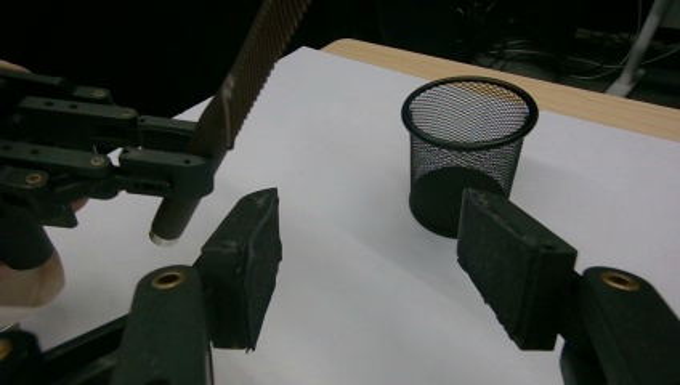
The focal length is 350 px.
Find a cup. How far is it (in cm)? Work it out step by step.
Location: (469, 114)
Edge pixels: (427, 228), (482, 78)
Apparent size = sqrt((482 - 427)^2 + (228 - 78)^2) = 160 px
Physical size ≈ 12.5 cm
Distance from the camera = focal length * physical size / apparent size = 350 * 12.5 / 160 = 27.3 cm
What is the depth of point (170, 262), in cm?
31.3
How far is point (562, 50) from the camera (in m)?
1.492
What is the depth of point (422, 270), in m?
0.268
